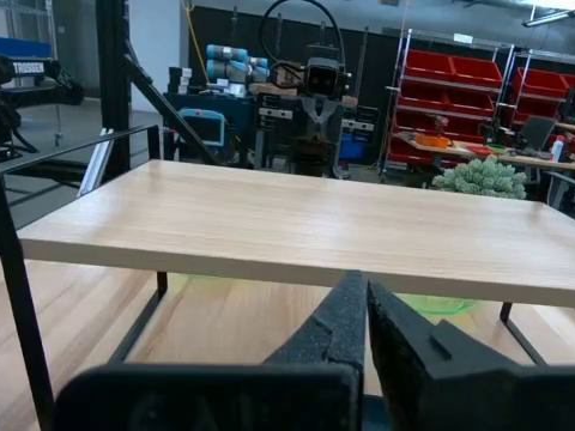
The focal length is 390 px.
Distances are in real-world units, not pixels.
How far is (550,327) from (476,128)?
144.40 inches

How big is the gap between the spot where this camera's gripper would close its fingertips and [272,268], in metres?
0.096

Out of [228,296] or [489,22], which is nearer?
[228,296]

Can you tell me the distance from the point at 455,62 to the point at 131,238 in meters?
4.070

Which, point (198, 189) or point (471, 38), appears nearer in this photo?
point (198, 189)

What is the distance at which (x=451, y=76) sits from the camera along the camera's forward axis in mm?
3601

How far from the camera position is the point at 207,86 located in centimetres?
258.6

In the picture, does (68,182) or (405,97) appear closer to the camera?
(68,182)

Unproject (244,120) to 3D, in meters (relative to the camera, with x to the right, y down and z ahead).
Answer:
(-0.271, -0.622, 2.581)

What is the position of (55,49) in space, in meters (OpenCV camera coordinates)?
(-2.352, -1.694, 4.164)

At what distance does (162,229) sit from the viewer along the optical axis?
0.225m

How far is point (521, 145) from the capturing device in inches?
118.74

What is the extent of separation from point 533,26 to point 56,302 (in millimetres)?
4726

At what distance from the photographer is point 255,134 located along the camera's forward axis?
107.00 inches

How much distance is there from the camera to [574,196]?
353.1 cm

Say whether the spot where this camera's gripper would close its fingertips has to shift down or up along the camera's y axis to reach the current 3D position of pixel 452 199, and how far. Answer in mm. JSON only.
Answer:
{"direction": "up", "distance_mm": 34}

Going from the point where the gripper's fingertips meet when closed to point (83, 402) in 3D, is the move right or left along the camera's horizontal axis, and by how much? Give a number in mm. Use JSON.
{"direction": "left", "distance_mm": 39}

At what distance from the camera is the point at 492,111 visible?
350.1 cm

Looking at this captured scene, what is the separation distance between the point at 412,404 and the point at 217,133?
8.506ft

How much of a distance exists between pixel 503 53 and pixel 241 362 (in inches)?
171.21

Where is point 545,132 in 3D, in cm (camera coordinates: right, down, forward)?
(214.6, -69.3, 304.8)

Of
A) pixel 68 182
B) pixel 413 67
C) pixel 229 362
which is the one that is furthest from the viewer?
pixel 413 67

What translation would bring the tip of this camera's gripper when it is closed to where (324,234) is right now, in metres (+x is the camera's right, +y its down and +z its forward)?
(0.003, -0.008, 0.132)

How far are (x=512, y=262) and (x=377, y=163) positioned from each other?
13.365ft

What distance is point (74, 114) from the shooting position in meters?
4.874

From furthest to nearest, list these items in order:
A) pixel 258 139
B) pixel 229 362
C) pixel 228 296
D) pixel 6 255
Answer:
pixel 258 139 > pixel 228 296 > pixel 229 362 > pixel 6 255

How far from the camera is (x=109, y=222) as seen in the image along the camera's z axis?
0.747 ft
